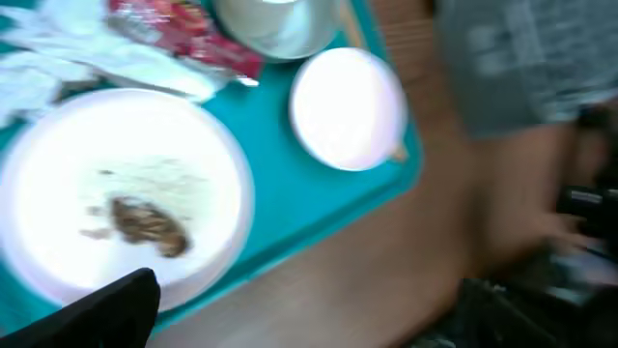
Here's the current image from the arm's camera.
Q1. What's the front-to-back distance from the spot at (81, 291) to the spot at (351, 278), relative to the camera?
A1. by 10 cm

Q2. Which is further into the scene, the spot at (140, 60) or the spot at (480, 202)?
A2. The spot at (480, 202) is farther.

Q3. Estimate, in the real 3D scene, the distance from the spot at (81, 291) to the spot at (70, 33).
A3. That's roughly 20 cm.

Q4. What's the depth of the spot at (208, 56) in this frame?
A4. 27 cm, roughly.

